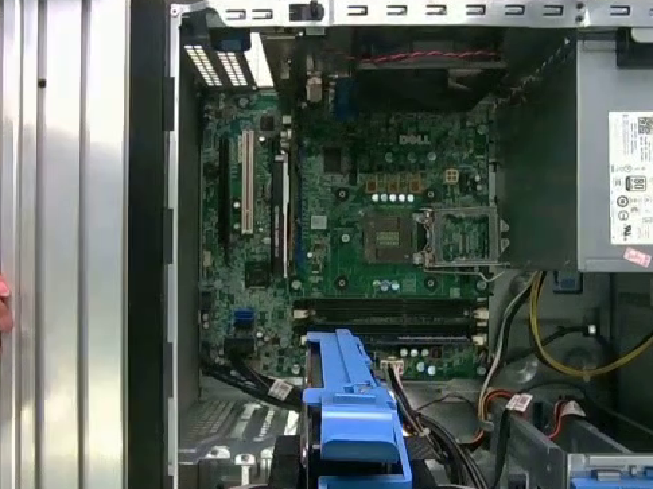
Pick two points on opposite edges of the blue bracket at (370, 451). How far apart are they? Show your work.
Physical size ≈ 1.9 cm
Opposite edges: (321, 456), (404, 448)
Apparent size = √((404 - 321)² + (456 - 448)²) = 83 px
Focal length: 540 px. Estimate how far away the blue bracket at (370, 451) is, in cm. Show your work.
Distance = focal length × physical size / apparent size = 540 × 1.9 / 83 = 12.4 cm
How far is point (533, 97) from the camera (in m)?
0.377
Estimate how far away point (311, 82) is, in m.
0.429
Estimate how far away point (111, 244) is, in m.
0.478
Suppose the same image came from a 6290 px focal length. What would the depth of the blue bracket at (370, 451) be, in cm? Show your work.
Distance = focal length × physical size / apparent size = 6290 × 1.9 / 83 = 144.0 cm
